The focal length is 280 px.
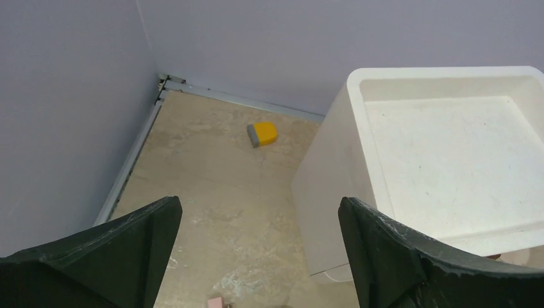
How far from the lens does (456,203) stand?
10.71 inches

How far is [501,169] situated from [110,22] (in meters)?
0.551

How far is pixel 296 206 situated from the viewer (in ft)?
1.637

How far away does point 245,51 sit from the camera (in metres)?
0.523

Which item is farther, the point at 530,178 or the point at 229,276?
the point at 229,276

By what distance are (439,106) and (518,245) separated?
0.165 metres

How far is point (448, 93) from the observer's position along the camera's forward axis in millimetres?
331

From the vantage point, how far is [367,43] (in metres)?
0.466

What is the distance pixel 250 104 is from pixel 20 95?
15.35 inches

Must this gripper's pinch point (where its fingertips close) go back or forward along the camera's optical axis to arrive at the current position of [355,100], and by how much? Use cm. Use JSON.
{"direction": "forward", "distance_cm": 12.4}

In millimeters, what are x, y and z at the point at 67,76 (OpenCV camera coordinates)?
(-265, -102, 346)

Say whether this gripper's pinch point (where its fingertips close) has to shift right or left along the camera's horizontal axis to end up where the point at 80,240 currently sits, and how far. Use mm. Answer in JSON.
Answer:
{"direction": "left", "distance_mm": 52}

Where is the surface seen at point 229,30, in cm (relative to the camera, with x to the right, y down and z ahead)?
(-8.3, -22.6, 49.2)

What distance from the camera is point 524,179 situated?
0.299m

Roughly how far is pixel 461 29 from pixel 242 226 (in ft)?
1.533

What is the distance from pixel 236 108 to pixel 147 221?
491 mm

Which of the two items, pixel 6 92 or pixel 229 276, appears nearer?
pixel 6 92

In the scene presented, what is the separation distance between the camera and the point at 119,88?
468mm

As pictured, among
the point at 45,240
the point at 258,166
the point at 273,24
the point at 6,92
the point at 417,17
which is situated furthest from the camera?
the point at 258,166

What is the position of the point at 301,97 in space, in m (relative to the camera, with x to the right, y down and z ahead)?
(0.054, -0.128, 0.597)

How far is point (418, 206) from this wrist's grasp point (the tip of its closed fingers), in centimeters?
18.7

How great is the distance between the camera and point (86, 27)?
36.1 cm

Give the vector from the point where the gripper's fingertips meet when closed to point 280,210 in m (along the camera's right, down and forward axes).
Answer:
(0.016, 0.070, 0.345)

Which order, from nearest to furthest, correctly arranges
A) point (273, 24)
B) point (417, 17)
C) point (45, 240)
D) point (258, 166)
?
1. point (45, 240)
2. point (417, 17)
3. point (273, 24)
4. point (258, 166)

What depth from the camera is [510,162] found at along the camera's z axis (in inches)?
12.11

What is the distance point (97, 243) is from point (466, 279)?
96 millimetres
